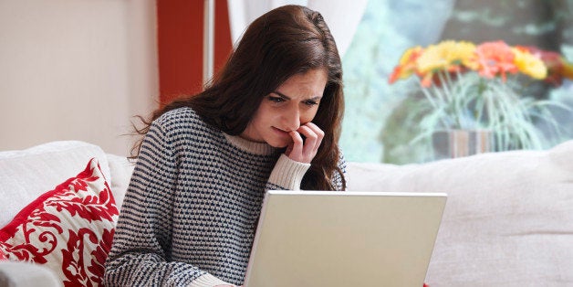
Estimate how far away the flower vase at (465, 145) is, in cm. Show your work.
Edge pixels: (432, 144), (491, 142)
Actual size ~ 21.8 cm
Size in pixels = sqrt((491 - 432)**2 + (144 - 142)**2) = 59 px
Focal length ~ 1290 px
Depth = focal length * actual size / size in pixels = 1290 * 21.8 / 59 = 476.6 cm
